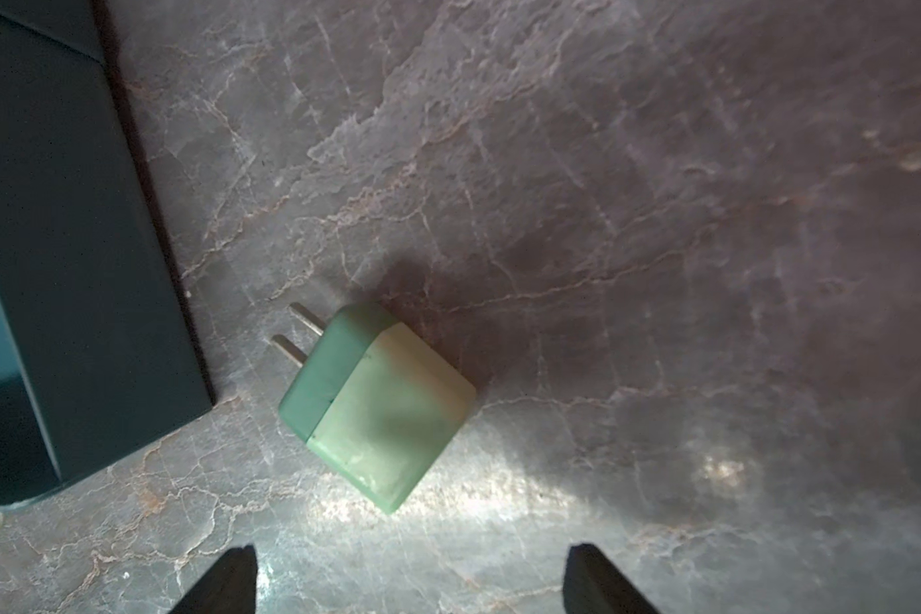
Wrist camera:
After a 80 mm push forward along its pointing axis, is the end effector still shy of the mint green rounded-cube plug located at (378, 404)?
No.
